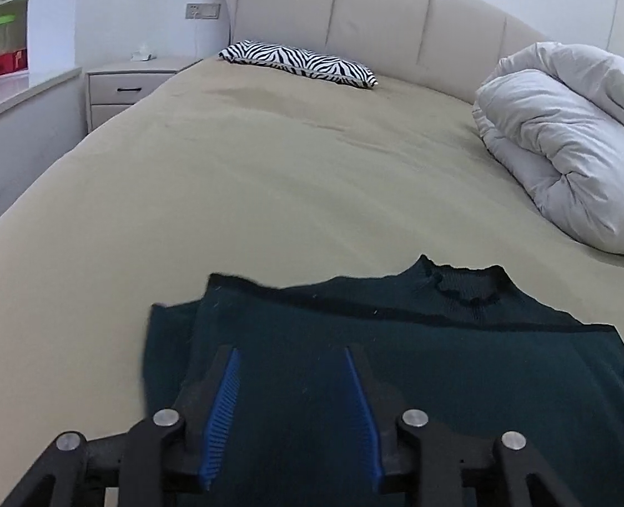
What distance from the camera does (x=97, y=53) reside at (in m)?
1.25

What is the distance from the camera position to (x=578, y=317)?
0.32m

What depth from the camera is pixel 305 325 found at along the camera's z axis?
8.81 inches

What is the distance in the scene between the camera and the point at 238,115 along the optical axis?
574 millimetres

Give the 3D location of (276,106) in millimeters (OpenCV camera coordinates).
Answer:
(-72, -308, 664)

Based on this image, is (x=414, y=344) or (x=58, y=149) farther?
(x=58, y=149)

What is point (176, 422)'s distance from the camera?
0.07 meters

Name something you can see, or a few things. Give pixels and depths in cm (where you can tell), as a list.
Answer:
- padded headboard [378, 3]: 128.5 cm
- nightstand [129, 89]: 124.0 cm
- dark green knit sweater [401, 380]
- zebra-striped pillow [301, 61]: 113.0 cm
- bundled white duvet [584, 147]
- beige bed sheet [234, 186]: 36.4 cm

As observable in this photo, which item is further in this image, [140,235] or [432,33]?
[432,33]

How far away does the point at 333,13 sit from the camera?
1.33 metres

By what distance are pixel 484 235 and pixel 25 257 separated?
516 millimetres

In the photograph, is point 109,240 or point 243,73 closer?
point 109,240

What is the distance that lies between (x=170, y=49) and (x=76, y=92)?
0.60 meters

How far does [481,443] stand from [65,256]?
11.73 inches

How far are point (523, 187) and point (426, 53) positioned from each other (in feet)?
3.63

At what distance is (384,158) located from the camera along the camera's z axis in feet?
1.79

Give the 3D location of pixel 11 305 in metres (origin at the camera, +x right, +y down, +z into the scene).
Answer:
(-0.220, 0.037, 0.175)

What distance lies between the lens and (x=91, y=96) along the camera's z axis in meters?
1.23
